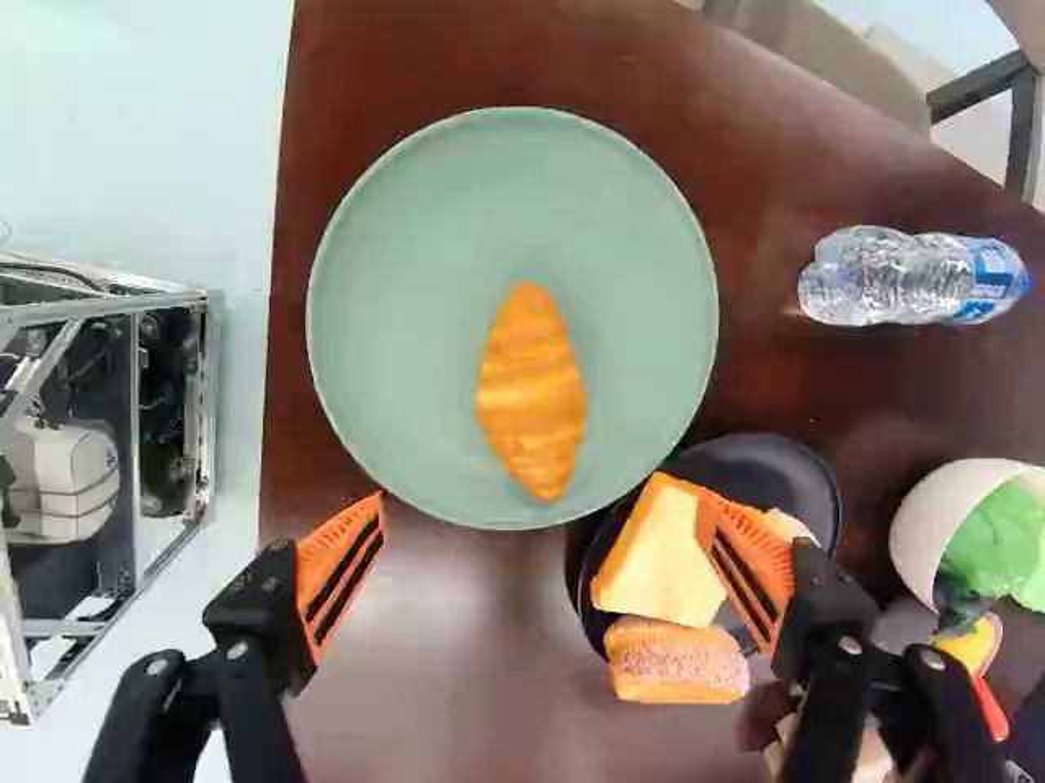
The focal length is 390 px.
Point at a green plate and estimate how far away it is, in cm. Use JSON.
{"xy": [379, 261], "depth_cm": 21.0}
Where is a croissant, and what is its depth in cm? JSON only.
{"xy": [533, 392], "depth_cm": 22.2}
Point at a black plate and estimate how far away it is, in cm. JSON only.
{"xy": [802, 475], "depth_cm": 33.7}
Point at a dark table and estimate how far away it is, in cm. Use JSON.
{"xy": [409, 654], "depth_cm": 31.5}
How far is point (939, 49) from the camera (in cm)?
94.6
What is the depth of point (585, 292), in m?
0.244
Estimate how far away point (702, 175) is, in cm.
24.8
